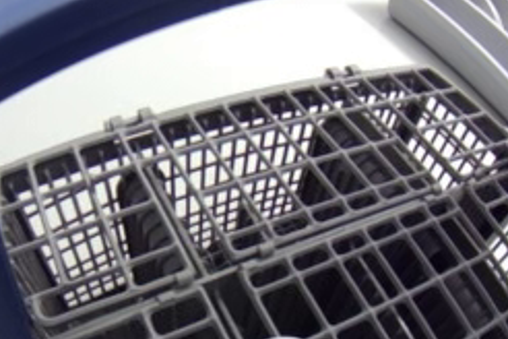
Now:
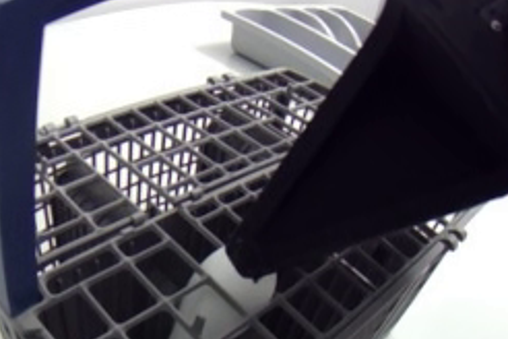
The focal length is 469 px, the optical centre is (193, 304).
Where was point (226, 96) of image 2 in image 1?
[343, 96]
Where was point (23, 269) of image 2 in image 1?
out of view
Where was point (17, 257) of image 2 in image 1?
out of view
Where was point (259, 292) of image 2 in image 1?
out of view
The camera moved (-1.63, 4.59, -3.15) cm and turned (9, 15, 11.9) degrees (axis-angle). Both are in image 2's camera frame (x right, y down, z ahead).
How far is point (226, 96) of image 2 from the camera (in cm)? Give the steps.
In image 1: (343, 96)
Lens distortion: too large to triangulate
Depth ≈ 22.7 cm
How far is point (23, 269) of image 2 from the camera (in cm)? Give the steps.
In image 1: out of view, so can't triangulate
Depth ≈ 11.8 cm
